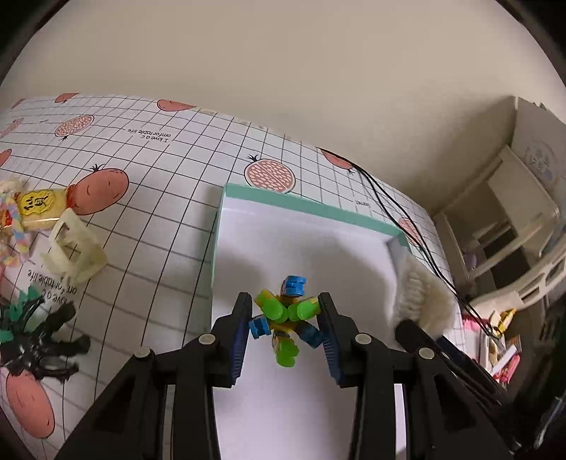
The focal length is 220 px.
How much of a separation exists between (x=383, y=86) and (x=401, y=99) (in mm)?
44

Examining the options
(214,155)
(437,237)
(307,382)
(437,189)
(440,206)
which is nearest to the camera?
(307,382)

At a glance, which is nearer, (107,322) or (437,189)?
(107,322)

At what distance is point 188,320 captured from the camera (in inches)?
5.43

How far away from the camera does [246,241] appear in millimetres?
188

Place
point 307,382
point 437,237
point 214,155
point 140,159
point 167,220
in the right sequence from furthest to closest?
1. point 437,237
2. point 214,155
3. point 140,159
4. point 167,220
5. point 307,382

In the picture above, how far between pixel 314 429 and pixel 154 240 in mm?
199

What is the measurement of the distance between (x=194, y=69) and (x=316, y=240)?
34.7 centimetres

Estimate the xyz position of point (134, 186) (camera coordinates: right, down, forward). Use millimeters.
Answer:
(-145, -56, 173)

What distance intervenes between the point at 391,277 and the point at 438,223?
1.221 feet

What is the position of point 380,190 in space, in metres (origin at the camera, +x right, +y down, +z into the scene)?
(0.180, -0.097, 0.358)

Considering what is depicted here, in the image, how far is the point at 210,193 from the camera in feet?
0.673

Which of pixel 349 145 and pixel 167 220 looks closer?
pixel 167 220

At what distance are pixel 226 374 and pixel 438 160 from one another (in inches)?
21.06

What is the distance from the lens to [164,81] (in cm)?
26.2

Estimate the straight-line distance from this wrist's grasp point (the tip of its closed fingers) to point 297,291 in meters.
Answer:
0.023

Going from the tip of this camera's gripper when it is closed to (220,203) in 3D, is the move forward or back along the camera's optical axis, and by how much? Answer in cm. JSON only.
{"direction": "forward", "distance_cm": 3.3}

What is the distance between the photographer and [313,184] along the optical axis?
280 millimetres

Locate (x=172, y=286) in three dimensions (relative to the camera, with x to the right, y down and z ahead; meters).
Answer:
(-0.081, 0.032, 0.145)

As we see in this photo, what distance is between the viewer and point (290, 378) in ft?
0.459

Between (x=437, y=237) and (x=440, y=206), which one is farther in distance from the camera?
(x=440, y=206)

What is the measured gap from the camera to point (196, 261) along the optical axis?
16.4 centimetres

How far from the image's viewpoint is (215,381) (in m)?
0.061

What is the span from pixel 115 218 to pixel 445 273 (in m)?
0.489

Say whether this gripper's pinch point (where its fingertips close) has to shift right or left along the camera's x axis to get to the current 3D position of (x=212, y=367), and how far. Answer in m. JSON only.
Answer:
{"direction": "left", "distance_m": 0.024}

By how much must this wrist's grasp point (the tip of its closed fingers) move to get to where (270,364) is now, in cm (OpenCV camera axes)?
(-0.8, 5.3, 1.0)

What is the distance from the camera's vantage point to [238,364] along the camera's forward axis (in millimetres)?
72
